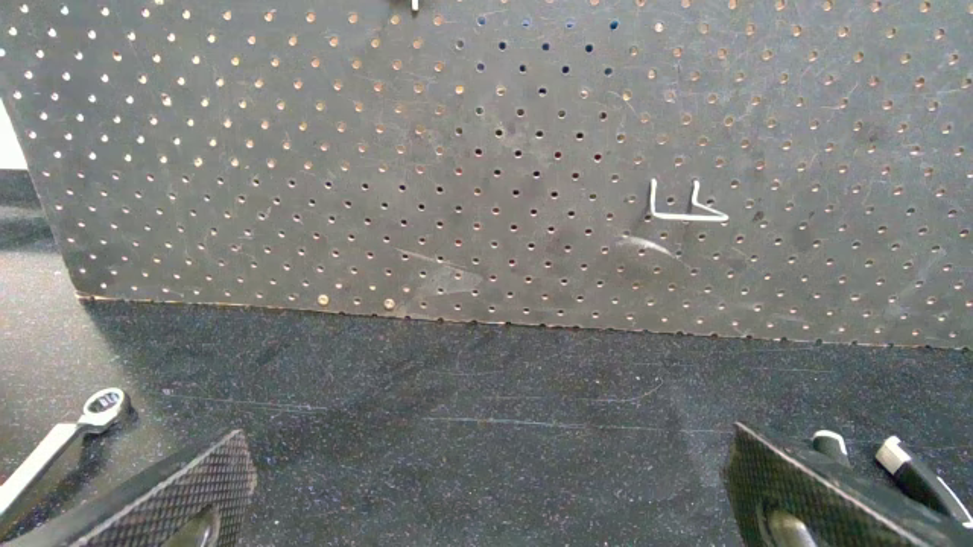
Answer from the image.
Operator: Hey, quick one: is the wrench at column 107, row 404 or the triangular hook at column 721, row 218 farther from the gripper's fingertips?
Robot: wrench
Operator: To get to the wrench at column 107, row 404, must the pegboard at column 353, row 157 move right or left in the picture?
Robot: left
